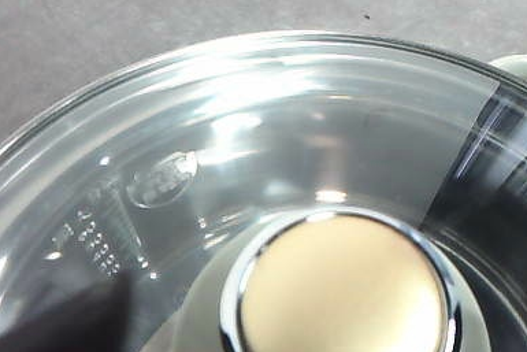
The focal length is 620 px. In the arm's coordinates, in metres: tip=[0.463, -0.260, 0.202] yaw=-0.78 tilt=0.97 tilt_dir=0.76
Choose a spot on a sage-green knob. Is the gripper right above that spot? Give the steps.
Sage-green knob: at (340, 332)
Where the gripper would land: (335, 286)
Error right in the image: about 0.001 m
Error up in the image: about -0.013 m
Image right, in the arm's axes = (cos(yaw), sin(yaw)) = (cos(-0.78), sin(-0.78)) = (0.711, -0.703)
Image up, in the arm's axes = (-sin(yaw), cos(yaw)) = (0.703, 0.711)
Move = error right * image right + error up * image up = 0.001 * (0.711, -0.703) + (-0.013) * (0.703, 0.711) = (-0.008, -0.010) m
Goal = tip + move = (0.463, -0.260) + (-0.008, -0.010) = (0.455, -0.270) m
Distance to move = sqrt((-0.008)^2 + (-0.010)^2) = 0.013 m
Lined up (within 0.02 m)? 0.013 < 0.02, so yes
